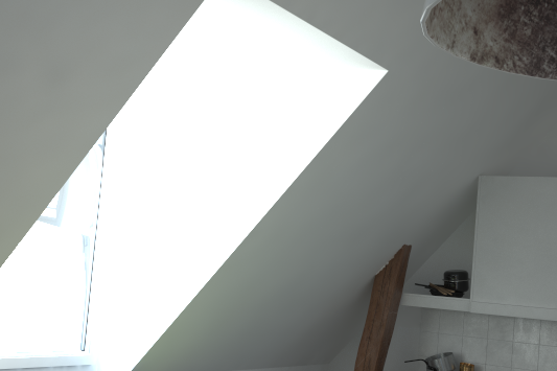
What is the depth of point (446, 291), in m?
6.394
